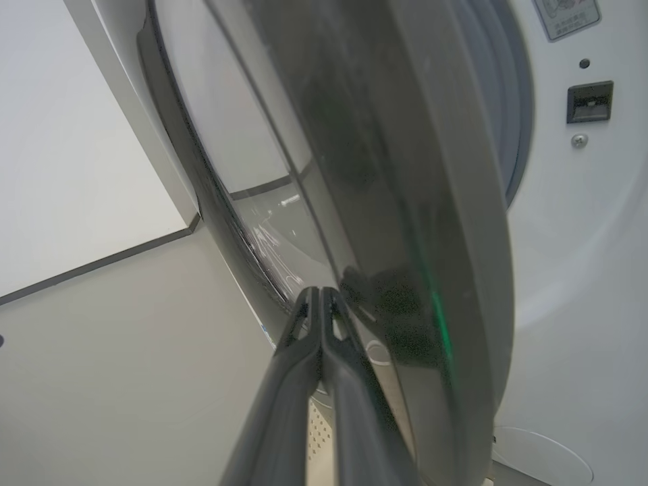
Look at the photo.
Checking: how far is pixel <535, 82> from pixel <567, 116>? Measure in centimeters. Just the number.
2.7
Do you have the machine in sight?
yes
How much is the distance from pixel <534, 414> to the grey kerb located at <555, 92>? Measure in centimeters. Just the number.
not in view
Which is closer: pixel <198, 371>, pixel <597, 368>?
pixel <597, 368>
